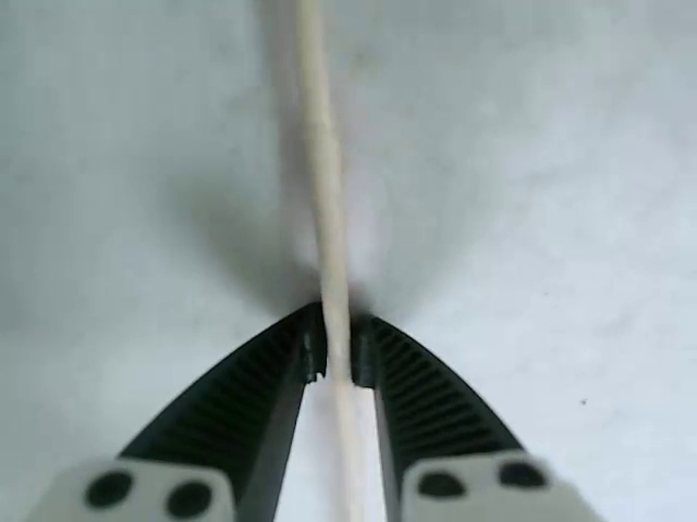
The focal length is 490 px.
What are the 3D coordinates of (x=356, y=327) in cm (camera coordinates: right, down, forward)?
(-0.1, 1.9, 14.2)

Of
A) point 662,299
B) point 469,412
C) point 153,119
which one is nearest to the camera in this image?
point 469,412

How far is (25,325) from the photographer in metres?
0.15

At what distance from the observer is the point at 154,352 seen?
0.15 m

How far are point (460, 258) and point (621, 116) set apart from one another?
0.05 meters

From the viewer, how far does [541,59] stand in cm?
11.0

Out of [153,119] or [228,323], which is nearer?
[153,119]

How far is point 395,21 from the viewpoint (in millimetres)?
108

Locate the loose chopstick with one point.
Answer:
(322,163)

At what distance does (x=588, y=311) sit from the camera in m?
0.14

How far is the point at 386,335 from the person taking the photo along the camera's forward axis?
125 mm

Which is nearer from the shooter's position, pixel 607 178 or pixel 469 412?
pixel 469 412

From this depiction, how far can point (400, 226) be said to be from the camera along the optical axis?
5.15 inches

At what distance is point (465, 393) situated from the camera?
101 mm

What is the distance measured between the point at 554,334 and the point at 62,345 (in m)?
0.15

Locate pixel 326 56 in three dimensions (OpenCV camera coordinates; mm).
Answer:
(-7, -47, 111)

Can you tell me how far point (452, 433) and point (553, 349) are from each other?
0.07 meters

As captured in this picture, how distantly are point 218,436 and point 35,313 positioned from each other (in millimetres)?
92
